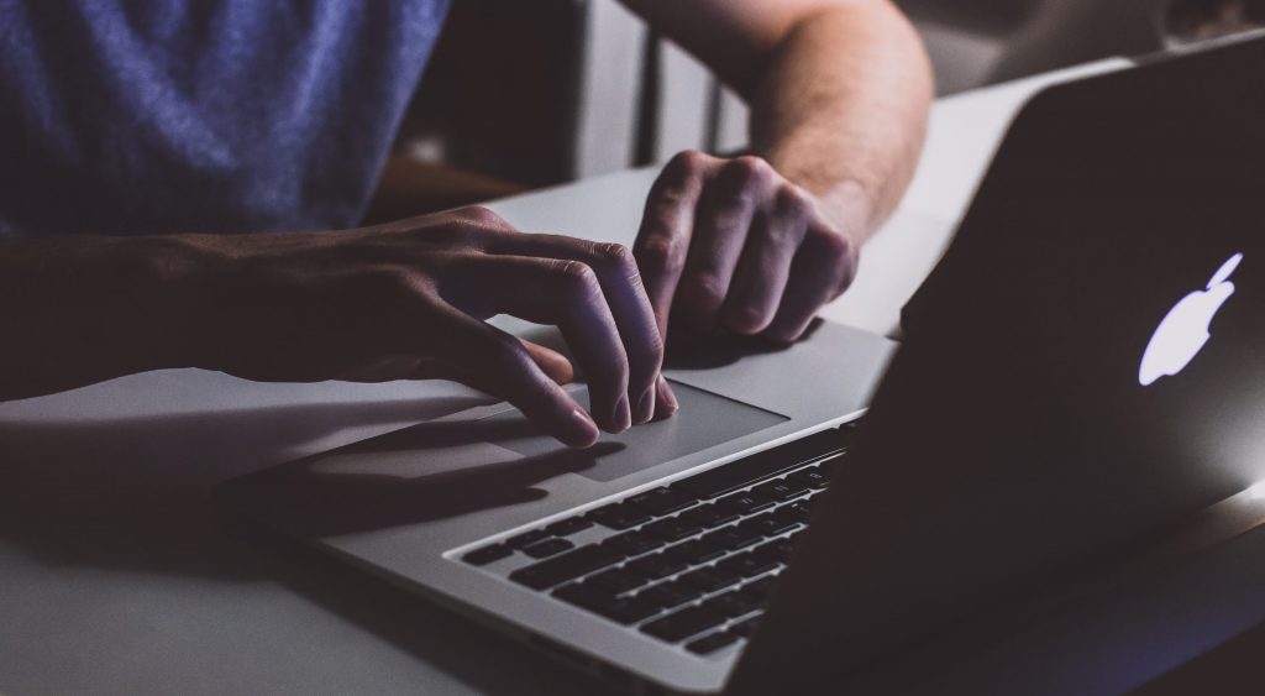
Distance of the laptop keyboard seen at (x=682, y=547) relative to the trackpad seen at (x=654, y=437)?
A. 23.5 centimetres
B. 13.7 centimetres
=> B. 13.7 centimetres
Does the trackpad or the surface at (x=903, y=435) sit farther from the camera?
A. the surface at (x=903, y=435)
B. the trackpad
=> B. the trackpad
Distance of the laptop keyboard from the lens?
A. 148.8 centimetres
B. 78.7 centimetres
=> B. 78.7 centimetres
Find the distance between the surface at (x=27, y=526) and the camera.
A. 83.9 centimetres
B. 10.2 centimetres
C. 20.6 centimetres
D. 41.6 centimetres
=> A. 83.9 centimetres
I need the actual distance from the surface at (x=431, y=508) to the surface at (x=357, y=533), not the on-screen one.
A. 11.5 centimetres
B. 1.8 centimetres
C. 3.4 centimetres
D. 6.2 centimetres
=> C. 3.4 centimetres
